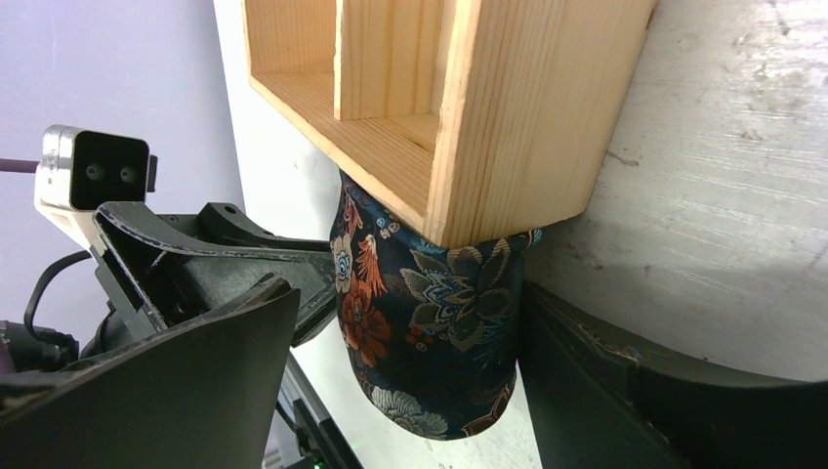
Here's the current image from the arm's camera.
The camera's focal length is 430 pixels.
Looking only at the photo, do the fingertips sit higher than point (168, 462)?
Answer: Yes.
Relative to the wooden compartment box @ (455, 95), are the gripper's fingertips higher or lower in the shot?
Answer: The gripper's fingertips are lower in the shot.
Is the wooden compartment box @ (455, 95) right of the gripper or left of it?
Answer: I'd say right.
